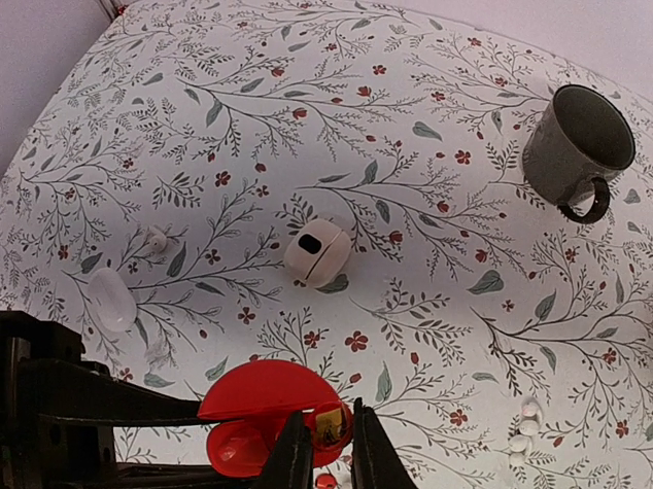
Q1. Report the depth value at the point at (522,84). Roughly is fine. Tell me briefly.
A1. Roughly 35 cm from the viewpoint.

Q2. The point at (394,322) or the point at (338,130), farther from camera? Tell me briefly.
A2. The point at (338,130) is more distant.

Q3. How far is the point at (157,115) from me, looking through this camera? Roughly is fine. Tell me briefly.
A3. Around 37 cm.

Q4. Camera distance of the point at (544,123)? Roughly is fine. Tell me briefly.
A4. Roughly 25 cm from the viewpoint.

